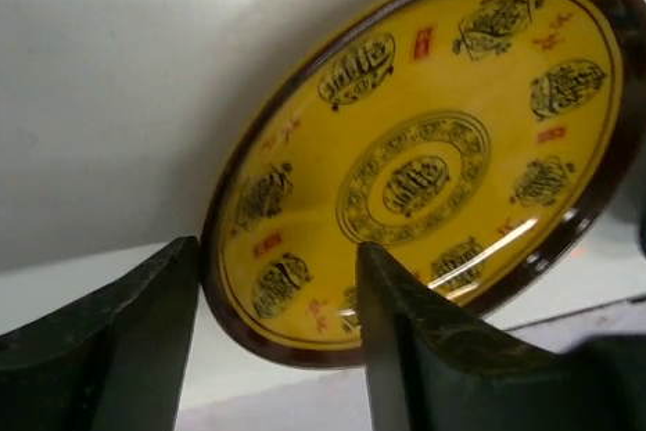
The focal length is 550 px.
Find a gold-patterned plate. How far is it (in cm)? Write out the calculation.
Location: (466, 126)
Edge pixels: (216, 315), (645, 7)
Apparent size = √((645 - 216)² + (315 - 7)²) = 528 px
Physical size ≈ 14.5 cm
Depth = focal length × physical size / apparent size = 550 × 14.5 / 528 = 15.1 cm
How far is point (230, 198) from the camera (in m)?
0.136
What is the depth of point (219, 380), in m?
0.213
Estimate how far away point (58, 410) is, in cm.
6.5
